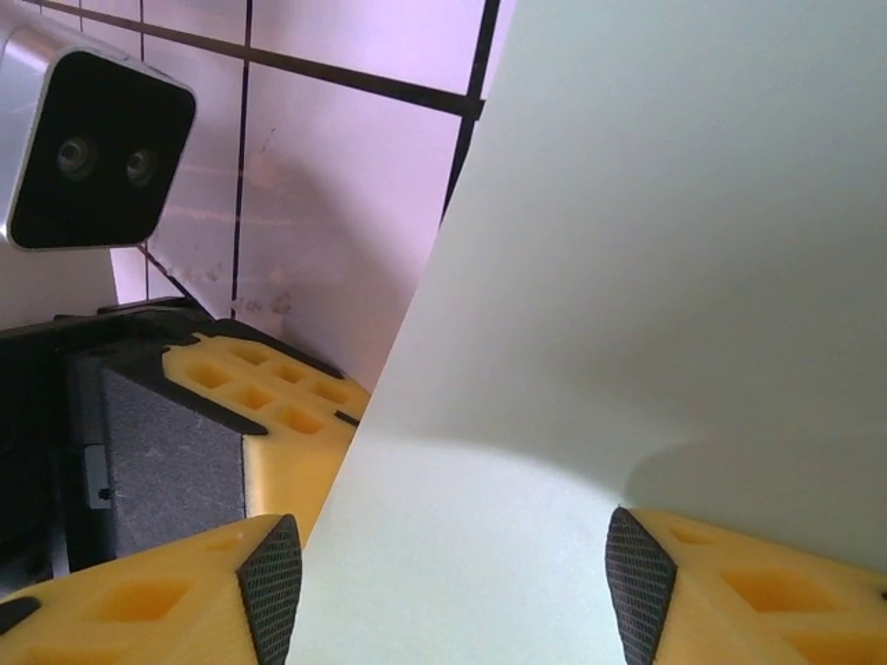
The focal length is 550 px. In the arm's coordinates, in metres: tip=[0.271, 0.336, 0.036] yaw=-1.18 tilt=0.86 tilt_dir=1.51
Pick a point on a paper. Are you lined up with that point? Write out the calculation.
Paper: pixel (665, 277)
Spot straight below the gripper: (543, 496)
Error right in the picture ≈ 0.026 m
Error up in the picture ≈ 0.044 m
Picture right, in the arm's axes = (cos(yaw), sin(yaw)) = (cos(-1.18), sin(-1.18)) = (0.381, -0.925)
Picture up, in the arm's axes = (-sin(yaw), cos(yaw)) = (0.925, 0.381)
Move = error right * picture right + error up * picture up = 0.026 * (0.381, -0.925) + 0.044 * (0.925, 0.381) = (0.051, -0.007) m
Target = tip + move = (0.271, 0.336) + (0.051, -0.007) = (0.322, 0.329) m
Length of the move = sqrt(0.051^2 + (-0.007)^2) = 0.051 m
Lined up (within 0.02 m)? 0.051 >= 0.02, so no
